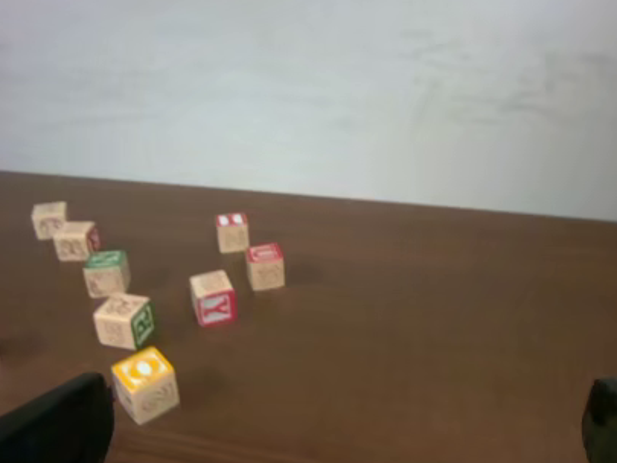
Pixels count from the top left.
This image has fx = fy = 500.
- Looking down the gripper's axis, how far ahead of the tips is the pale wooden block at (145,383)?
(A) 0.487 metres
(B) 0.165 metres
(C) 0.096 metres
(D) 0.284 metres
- B
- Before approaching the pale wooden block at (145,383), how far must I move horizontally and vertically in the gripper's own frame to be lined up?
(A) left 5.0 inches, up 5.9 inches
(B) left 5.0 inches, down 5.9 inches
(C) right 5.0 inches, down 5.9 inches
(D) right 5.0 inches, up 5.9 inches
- B
